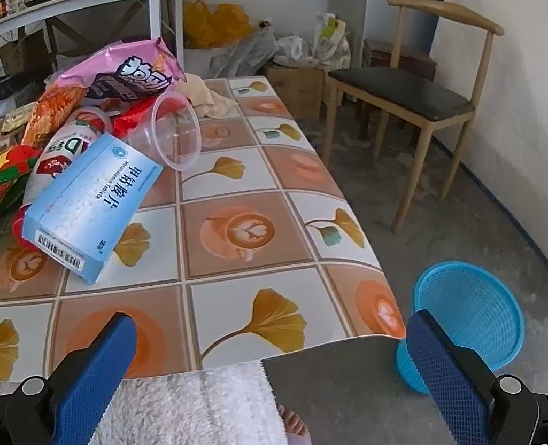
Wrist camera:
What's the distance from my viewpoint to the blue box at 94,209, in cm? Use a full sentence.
The range from the camera to the blue box at 94,209 is 15.4 cm.
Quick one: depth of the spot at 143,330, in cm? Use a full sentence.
From where the picture was taken, the spot at 143,330 is about 13.4 cm away.
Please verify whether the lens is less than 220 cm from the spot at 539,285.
Yes.
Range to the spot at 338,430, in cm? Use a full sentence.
The range from the camera to the spot at 338,430 is 65.4 cm.
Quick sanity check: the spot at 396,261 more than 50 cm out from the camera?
Yes.
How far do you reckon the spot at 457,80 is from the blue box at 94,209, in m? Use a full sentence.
distance from the spot at 457,80 to the blue box at 94,209 is roughly 1.826 m
